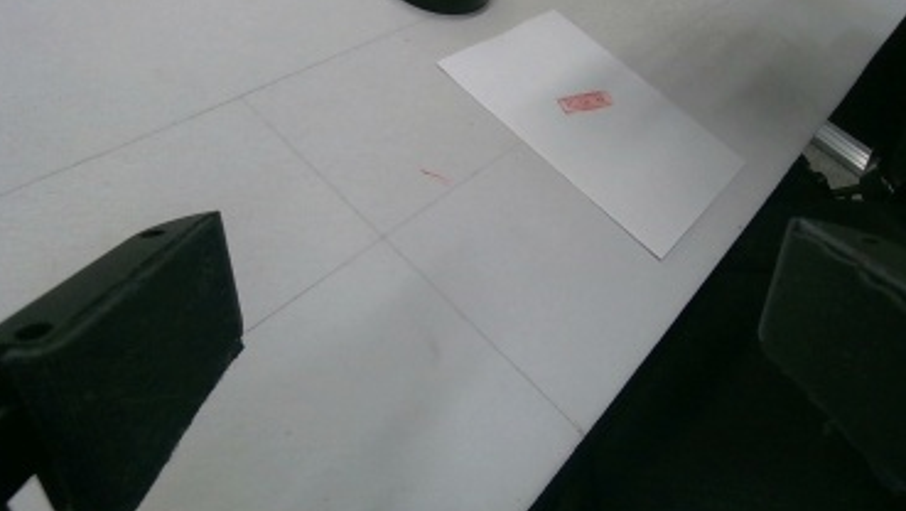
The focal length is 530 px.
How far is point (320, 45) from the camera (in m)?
0.259
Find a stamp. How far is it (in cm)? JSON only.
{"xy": [580, 104], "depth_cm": 28.8}
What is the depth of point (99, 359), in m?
0.060
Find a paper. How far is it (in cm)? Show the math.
Pixel: (646, 163)
Edges: (502, 36), (702, 210)
Apparent size = √((702 − 502)² + (210 − 36)²) = 265 px
Actual size ≈ 14.5 cm
Depth = focal length × actual size ÷ apparent size = 530 × 14.5 ÷ 265 = 29.0 cm
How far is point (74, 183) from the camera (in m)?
0.191
